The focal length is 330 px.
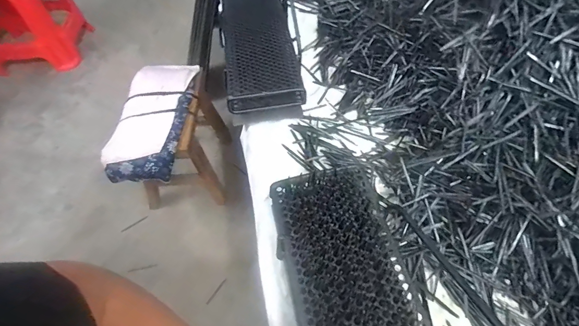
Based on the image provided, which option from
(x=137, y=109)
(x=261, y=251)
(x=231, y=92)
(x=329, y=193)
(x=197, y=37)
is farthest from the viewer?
(x=197, y=37)

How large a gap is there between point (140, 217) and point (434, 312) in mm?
929

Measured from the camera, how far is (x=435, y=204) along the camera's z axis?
529 millimetres

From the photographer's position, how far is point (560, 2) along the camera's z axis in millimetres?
504

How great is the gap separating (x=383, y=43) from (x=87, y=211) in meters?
1.02

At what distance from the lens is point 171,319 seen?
0.42 meters

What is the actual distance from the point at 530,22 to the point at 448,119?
185 millimetres

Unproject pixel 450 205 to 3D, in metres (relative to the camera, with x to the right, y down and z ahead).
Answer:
(0.256, 0.068, 0.529)

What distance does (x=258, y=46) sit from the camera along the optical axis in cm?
69.2

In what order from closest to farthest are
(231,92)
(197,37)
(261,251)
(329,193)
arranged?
(329,193), (261,251), (231,92), (197,37)

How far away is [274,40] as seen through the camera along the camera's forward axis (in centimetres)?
70.7

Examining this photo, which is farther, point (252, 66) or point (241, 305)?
point (241, 305)

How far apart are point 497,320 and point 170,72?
3.086 feet

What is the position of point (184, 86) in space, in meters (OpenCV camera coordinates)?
(-0.305, -0.224, 0.976)

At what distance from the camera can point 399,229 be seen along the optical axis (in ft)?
1.75

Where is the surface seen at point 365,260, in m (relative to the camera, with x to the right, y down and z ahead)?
(0.097, 0.123, 0.424)

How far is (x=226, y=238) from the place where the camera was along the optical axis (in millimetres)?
1061

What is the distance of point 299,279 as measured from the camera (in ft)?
1.37

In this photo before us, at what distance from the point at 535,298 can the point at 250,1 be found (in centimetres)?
106.8

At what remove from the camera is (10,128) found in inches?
49.03

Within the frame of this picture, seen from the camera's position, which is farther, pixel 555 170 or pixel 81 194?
pixel 81 194

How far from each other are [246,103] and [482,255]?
46.9 centimetres

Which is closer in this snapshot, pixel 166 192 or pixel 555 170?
pixel 555 170
